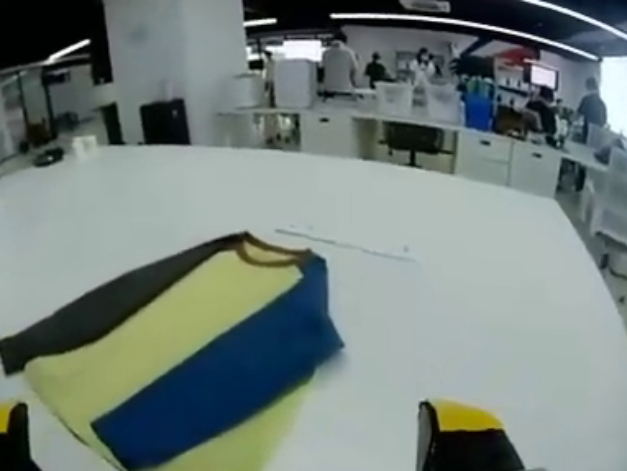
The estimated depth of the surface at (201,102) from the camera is 112 inches.
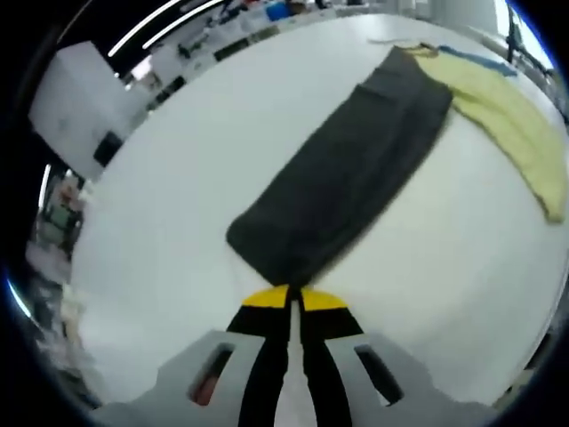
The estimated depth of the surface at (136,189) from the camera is 12 inches.
